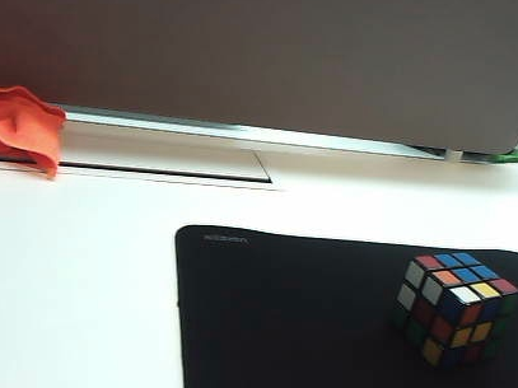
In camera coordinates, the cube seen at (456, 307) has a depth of 38 centimetres.
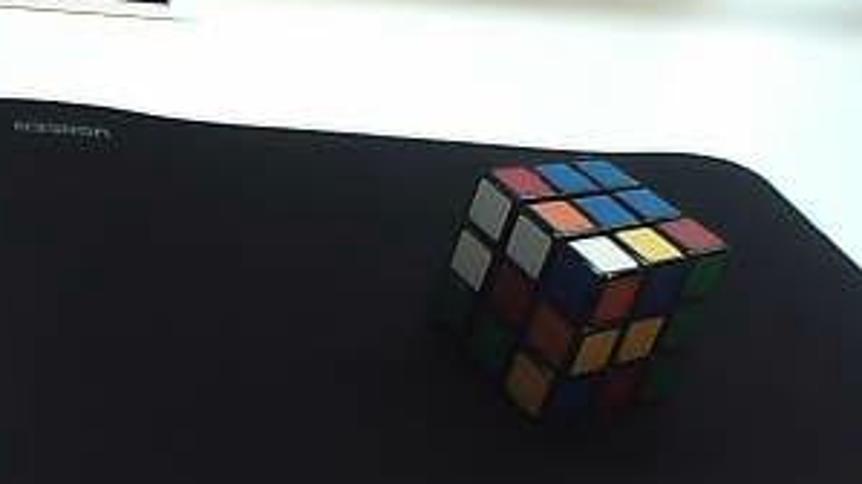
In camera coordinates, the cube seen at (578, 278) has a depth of 38 centimetres.
